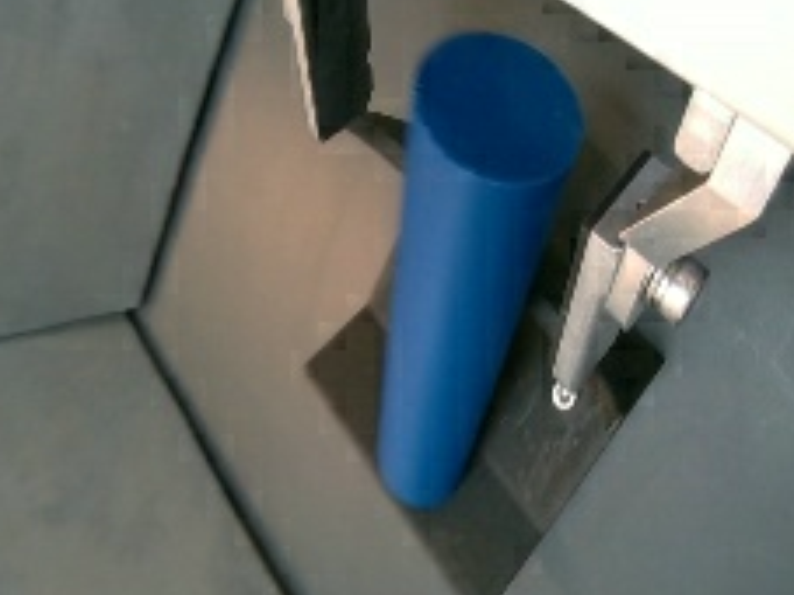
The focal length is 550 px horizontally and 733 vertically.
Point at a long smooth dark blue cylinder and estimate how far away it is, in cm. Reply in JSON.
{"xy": [498, 127], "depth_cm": 12.2}
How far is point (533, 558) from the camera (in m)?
0.250
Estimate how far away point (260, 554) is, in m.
0.344
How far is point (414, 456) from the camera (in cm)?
20.7
